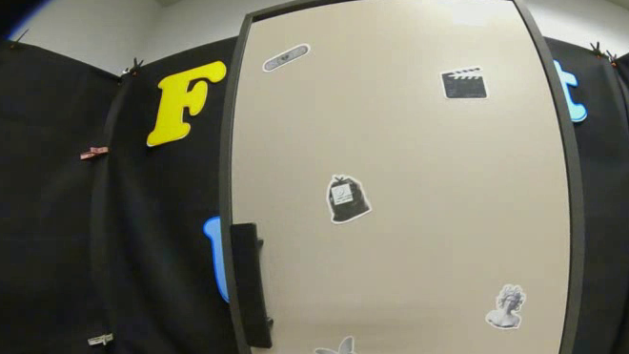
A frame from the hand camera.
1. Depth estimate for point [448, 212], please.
26.7 cm.
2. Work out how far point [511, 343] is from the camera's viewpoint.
21.9 cm.
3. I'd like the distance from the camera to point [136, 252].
84.1 cm.
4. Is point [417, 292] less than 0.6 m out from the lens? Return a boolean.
True
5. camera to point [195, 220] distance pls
82.8 cm.
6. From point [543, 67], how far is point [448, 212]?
22.4 cm.
